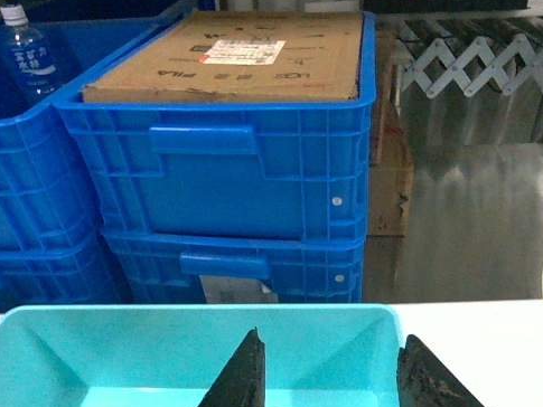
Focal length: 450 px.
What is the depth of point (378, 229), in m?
1.014
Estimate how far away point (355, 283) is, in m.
0.544
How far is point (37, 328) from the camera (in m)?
0.380
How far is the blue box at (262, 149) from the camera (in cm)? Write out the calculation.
True span ≈ 30.3 cm
Edge pixels: (96, 187), (369, 125)
Span in the image = sqrt((369 - 96)^2 + (187 - 125)^2) = 280 px
Depth = focal length * true span / span in the image = 450 * 30.3 / 280 = 48.7 cm
